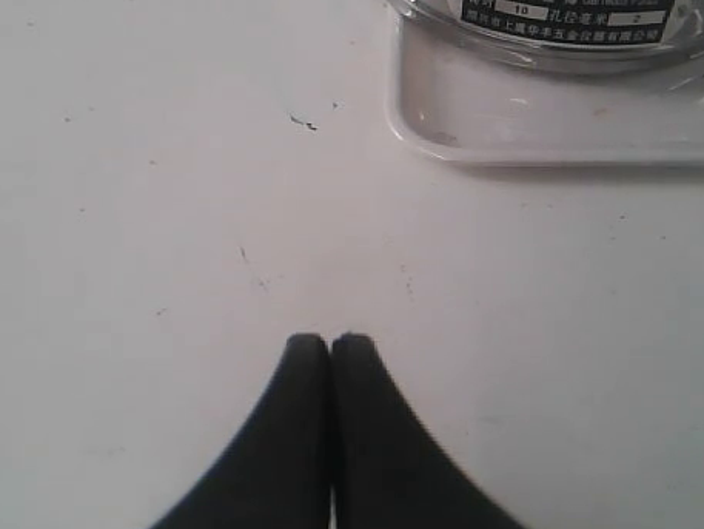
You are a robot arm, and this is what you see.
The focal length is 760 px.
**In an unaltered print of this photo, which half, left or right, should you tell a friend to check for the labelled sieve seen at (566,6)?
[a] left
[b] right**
[b]

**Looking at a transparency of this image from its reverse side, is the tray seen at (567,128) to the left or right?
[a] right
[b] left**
[b]

